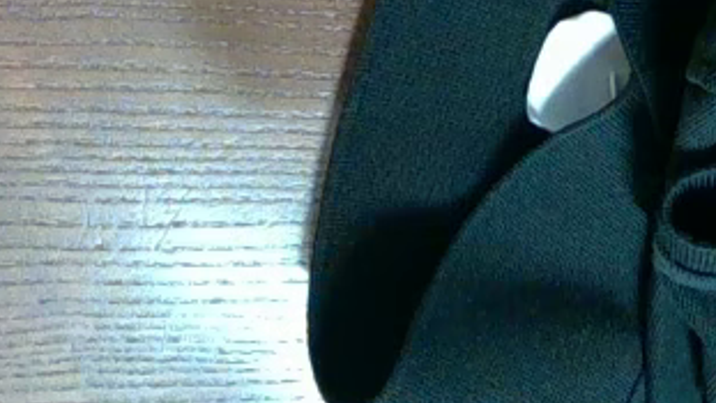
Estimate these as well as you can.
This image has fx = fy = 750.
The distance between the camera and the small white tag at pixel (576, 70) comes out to 0.161 meters.
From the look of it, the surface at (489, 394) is 0.169 meters from the camera.
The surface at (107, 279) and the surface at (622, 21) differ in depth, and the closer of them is the surface at (622, 21).
